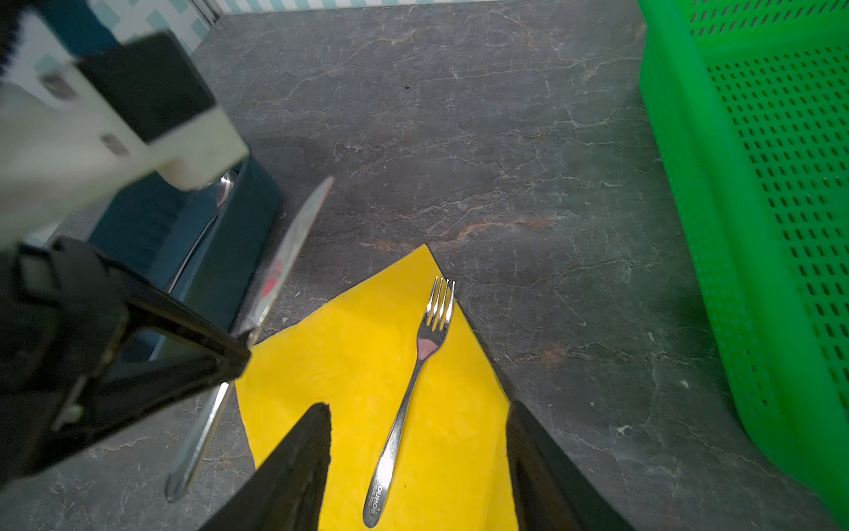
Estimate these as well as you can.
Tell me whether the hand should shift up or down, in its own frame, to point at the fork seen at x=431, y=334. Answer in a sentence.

To aim directly at the fork seen at x=431, y=334, the end effector must shift, in its own frame, down.

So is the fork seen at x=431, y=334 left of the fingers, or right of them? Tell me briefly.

right

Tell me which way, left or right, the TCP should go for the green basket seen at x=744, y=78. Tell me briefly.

Right, as far as I can tell.

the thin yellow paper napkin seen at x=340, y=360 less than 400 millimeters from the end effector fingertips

yes

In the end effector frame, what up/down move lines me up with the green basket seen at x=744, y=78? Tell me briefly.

98 millimeters up relative to the gripper axis.

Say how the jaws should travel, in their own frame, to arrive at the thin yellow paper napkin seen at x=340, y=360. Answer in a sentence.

You'd move 62 millimeters left, 99 millimeters down and 124 millimeters forward.

